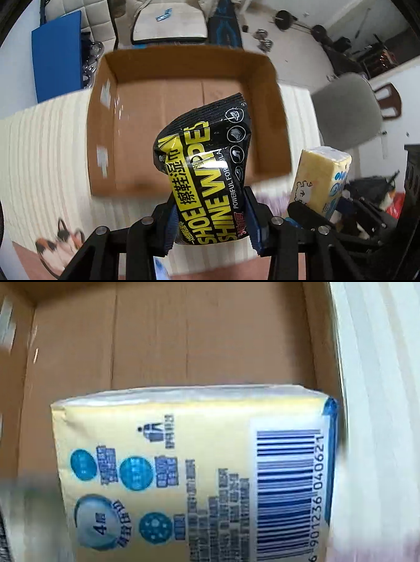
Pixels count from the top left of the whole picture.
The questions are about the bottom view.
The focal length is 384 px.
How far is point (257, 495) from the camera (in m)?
0.077
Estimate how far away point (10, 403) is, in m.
0.336
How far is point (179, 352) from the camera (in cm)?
31.6
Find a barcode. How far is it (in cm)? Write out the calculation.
Pixel: (288, 493)
Endpoints: (257, 495), (318, 495)
Size in pixels = 318 - 257 = 61 px
Real size ~ 1.3 cm
Depth = focal length * real size / size in pixels = 384 * 1.3 / 61 = 8.2 cm
